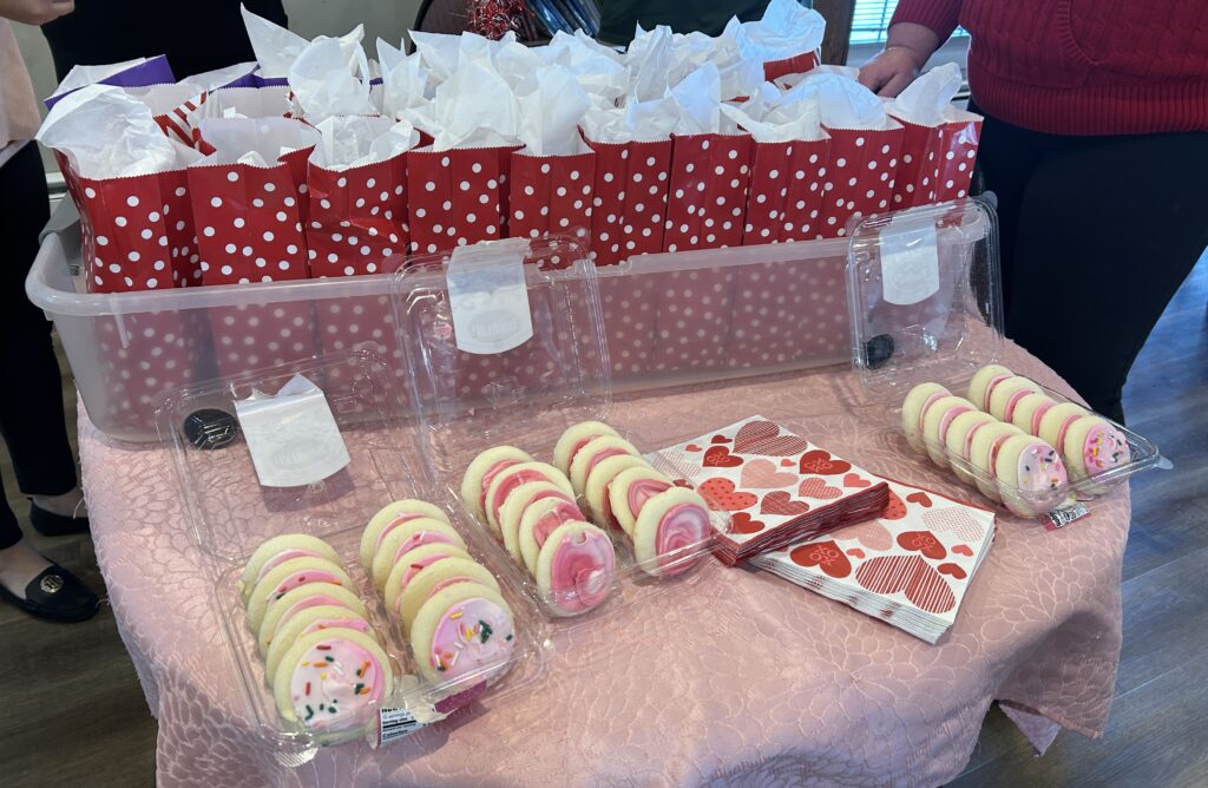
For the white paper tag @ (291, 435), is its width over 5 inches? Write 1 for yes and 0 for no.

0

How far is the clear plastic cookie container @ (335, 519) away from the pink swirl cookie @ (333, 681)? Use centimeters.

20.6 centimeters

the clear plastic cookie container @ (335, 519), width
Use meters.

0.181 meters

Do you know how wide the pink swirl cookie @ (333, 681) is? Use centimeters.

6.8 centimeters

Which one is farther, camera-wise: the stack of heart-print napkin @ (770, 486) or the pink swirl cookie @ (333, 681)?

the stack of heart-print napkin

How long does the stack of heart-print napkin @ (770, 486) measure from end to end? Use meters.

0.174 meters

